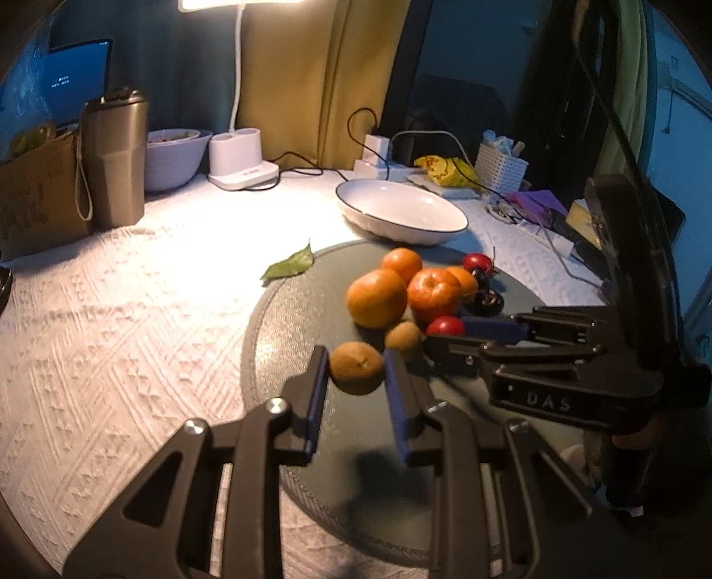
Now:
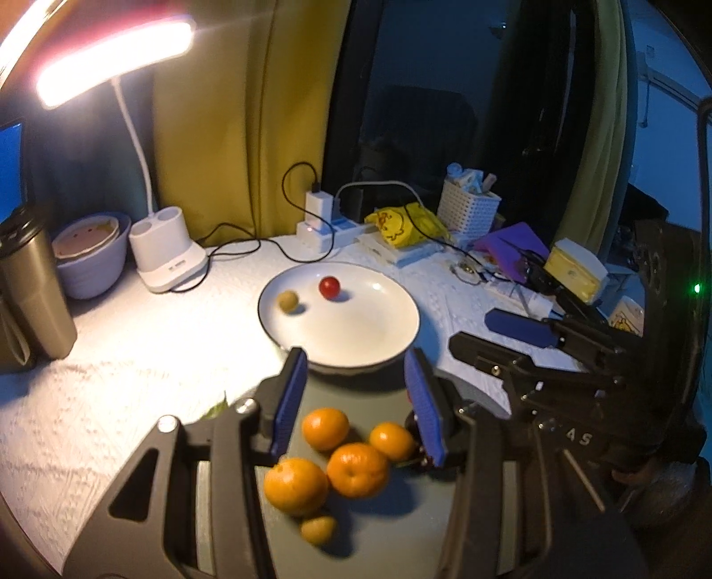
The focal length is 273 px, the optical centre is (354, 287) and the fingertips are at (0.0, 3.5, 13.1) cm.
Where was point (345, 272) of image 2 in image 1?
[403, 189]
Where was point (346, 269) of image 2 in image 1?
[404, 187]
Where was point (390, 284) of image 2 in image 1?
[441, 201]
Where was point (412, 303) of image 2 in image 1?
[461, 213]
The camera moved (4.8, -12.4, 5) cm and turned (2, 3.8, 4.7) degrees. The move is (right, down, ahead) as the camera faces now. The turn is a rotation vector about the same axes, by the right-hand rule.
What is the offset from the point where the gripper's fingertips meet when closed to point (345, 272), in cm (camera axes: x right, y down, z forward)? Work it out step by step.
In image 1: (403, 189)
Lens distortion: too large to triangulate
Depth by eye: about 36.3 cm
Right of the camera = (x - centre x) * depth / focal length = (345 - 354) * 36.3 / 273 = -1.2 cm
Down from the camera = (y - centre y) * depth / focal length = (272 - 287) * 36.3 / 273 = -2.0 cm
From the fingertips = (right, down, depth) - fingertips = (-1.2, -2.0, 36.3) - (0.0, 3.5, 13.1) = (-1.2, -5.5, 23.2) cm
Between the fingers? no
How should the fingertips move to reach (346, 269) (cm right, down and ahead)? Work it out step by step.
In image 1: (404, 187)
Lens distortion: too large to triangulate
Depth by eye: about 36.5 cm
Right of the camera = (x - centre x) * depth / focal length = (346 - 354) * 36.5 / 273 = -1.1 cm
Down from the camera = (y - centre y) * depth / focal length = (269 - 287) * 36.5 / 273 = -2.4 cm
From the fingertips = (right, down, depth) - fingertips = (-1.1, -2.4, 36.5) - (0.0, 3.5, 13.1) = (-1.1, -5.9, 23.4) cm
Between the fingers? no
